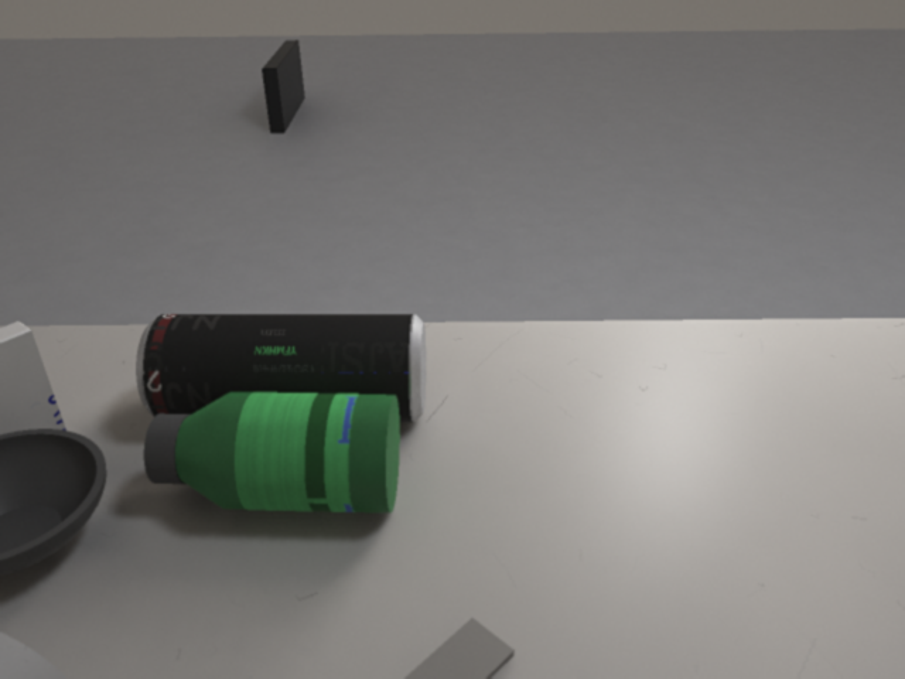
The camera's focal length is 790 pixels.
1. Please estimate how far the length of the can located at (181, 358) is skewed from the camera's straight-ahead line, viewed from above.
88 degrees.
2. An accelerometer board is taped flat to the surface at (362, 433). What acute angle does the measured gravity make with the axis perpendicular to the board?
31 degrees.
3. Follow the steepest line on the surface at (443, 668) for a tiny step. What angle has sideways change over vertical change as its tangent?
90 degrees.
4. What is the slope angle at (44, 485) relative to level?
39 degrees.
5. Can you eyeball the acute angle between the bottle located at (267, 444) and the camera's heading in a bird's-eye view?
87 degrees.
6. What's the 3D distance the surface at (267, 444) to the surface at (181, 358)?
8.0 cm.
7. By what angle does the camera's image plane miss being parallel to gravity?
32 degrees.
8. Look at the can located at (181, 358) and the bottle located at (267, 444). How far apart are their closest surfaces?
0.9 cm.
